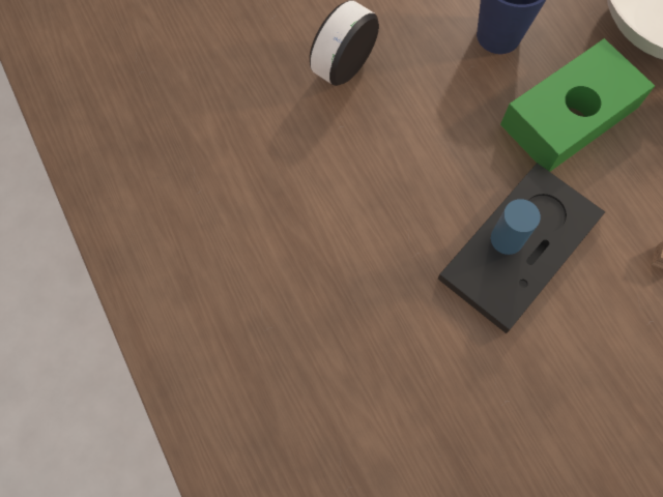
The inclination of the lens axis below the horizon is 69 deg.
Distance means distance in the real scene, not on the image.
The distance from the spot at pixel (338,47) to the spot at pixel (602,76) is 11.0 inches.
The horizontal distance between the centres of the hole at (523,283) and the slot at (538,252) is 1.4 inches.
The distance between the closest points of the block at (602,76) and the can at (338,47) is 6.4 inches.
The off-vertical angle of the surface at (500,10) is 7 deg.
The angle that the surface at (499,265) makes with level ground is 0 deg.
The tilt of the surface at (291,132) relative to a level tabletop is 0 deg.
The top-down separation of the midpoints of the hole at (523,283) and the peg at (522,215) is 1.9 inches.
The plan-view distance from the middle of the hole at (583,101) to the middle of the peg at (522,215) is 6.5 inches.
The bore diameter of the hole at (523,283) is 0.3 inches.
